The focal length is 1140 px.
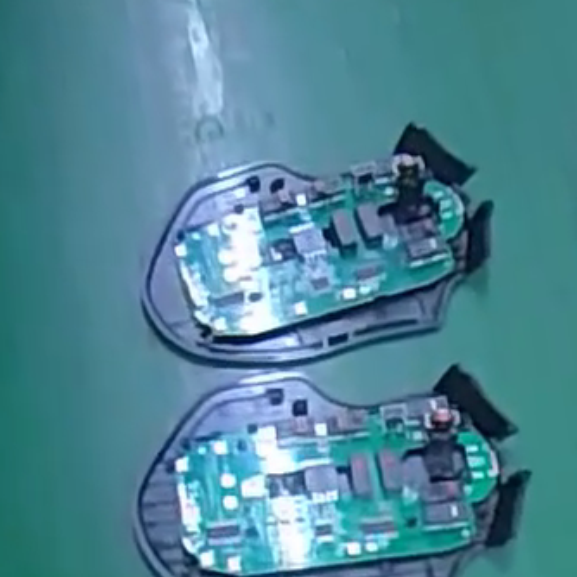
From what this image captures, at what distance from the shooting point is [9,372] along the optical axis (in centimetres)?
38.1

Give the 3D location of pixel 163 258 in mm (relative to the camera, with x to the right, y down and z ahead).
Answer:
(-43, -10, 392)

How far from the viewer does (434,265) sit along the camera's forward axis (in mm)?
389

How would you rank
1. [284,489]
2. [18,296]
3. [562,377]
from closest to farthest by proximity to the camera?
1. [284,489]
2. [18,296]
3. [562,377]

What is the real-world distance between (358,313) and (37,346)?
110 mm

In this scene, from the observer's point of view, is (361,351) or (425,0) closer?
(361,351)

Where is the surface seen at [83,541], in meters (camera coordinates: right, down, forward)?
(-0.064, 0.079, 0.354)

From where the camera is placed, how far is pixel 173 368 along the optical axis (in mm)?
379

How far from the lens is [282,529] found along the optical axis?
0.35 meters

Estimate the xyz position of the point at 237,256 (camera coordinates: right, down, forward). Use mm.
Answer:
(-17, -11, 387)

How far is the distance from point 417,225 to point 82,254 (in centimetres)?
11.6

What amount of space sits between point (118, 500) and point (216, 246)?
0.303 feet

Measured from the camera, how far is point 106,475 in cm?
36.1

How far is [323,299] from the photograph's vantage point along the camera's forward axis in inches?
15.08

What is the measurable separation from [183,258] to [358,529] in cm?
10.9

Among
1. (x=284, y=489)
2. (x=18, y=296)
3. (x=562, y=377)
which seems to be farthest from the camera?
(x=562, y=377)

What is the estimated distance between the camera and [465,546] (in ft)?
1.16

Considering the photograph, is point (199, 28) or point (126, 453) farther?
point (199, 28)

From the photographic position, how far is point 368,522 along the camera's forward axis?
35.0 cm

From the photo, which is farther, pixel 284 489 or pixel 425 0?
pixel 425 0

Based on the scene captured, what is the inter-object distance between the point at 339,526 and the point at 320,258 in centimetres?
9.1

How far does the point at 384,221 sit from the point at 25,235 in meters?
0.13

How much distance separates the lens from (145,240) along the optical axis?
1.303 ft
